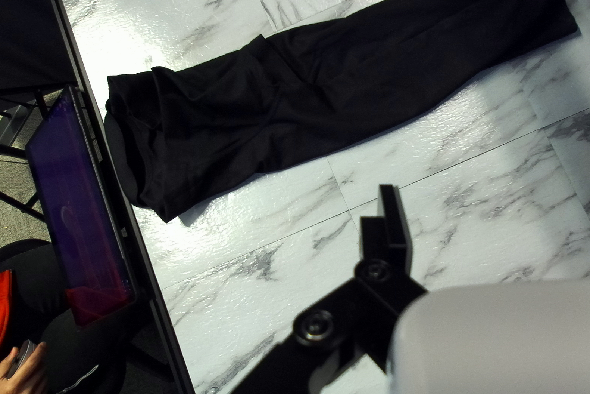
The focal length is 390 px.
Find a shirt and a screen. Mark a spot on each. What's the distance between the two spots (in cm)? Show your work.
Shirt: at (308, 95), depth ≈ 57.2 cm
Screen: at (77, 192), depth ≈ 63.9 cm
Gap across the image ≈ 40.6 cm
Depth gap = 63.9 − 57.2 = 6.7 cm
Total distance = √(gap across the image² + depth gap²) = √(40.6² + 6.7²) = 41.1 cm
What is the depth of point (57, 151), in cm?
66.4
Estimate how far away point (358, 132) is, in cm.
58.2
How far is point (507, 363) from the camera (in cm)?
6.5
